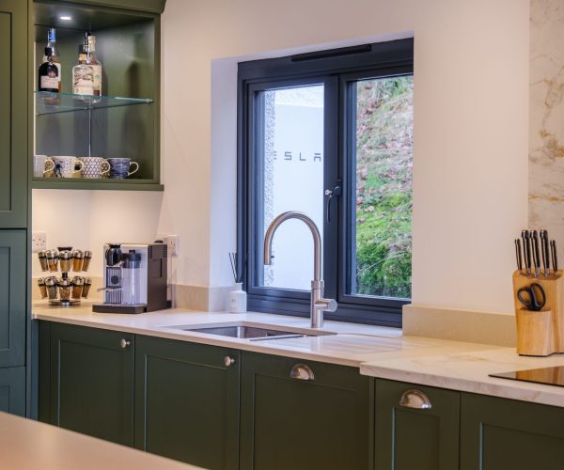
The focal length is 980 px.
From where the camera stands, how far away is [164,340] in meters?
3.44

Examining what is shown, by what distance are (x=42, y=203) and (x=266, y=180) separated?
110 centimetres

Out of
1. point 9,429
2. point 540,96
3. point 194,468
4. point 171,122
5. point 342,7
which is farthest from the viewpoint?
point 171,122

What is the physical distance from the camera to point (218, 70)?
163 inches

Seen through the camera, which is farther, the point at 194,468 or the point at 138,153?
the point at 138,153

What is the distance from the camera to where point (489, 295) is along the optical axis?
10.4 ft

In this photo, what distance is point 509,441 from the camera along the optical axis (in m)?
2.29

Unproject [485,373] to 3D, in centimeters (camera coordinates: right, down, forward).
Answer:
(51, 35, 246)

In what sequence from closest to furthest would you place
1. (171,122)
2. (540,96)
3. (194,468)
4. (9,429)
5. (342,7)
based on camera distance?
1. (194,468)
2. (9,429)
3. (540,96)
4. (342,7)
5. (171,122)

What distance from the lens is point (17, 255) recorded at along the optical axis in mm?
3877

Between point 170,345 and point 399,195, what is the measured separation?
3.33 feet

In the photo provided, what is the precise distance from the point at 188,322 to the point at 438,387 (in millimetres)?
1479

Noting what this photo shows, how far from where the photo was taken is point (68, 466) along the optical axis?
143 cm

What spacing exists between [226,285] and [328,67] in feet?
3.37

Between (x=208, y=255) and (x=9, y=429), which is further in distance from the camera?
(x=208, y=255)

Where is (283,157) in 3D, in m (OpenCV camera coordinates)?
(0.01, -0.33, 4.11)

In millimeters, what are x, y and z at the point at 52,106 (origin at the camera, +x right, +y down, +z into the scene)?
(-1007, -562, 4285)

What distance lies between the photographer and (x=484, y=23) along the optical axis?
124 inches

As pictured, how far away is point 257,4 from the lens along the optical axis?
393 cm

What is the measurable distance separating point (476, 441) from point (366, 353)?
598 mm

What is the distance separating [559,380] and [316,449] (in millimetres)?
840

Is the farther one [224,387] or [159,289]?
[159,289]

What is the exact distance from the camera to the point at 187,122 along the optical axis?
4.21m
